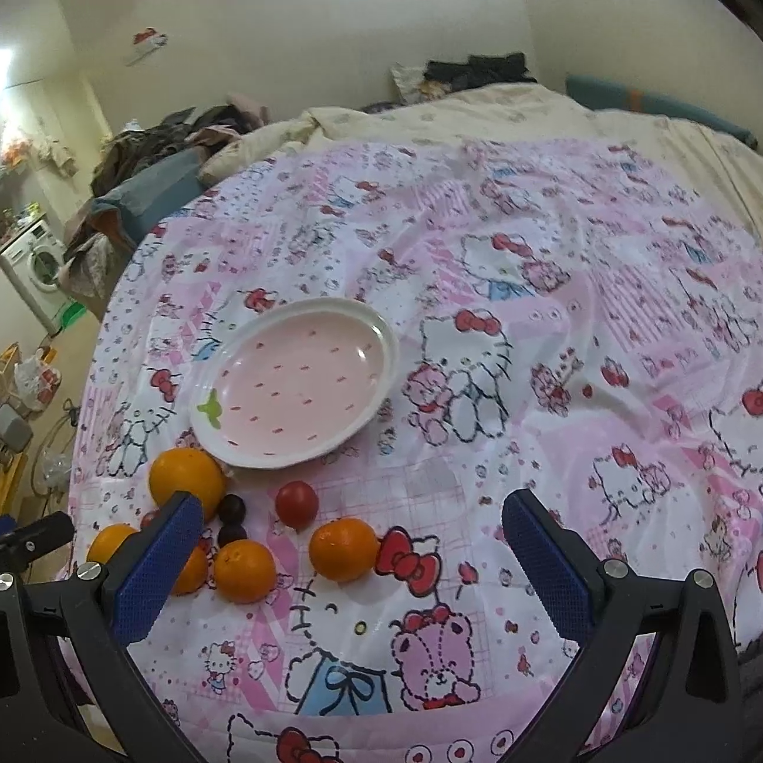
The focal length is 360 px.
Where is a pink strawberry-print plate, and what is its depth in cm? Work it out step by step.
Location: (301, 377)
Edges: (200, 441), (388, 326)
Size in pixels = sqrt((388 - 200)**2 + (441 - 326)**2) = 220 px
Physical size ~ 19.3 cm
Distance from the camera = focal length * physical size / size in pixels = 360 * 19.3 / 220 = 31.6 cm
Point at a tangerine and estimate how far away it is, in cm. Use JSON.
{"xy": [343, 547], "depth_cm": 19.4}
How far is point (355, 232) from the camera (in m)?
0.484
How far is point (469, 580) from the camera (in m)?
0.176
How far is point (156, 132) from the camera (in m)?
0.694
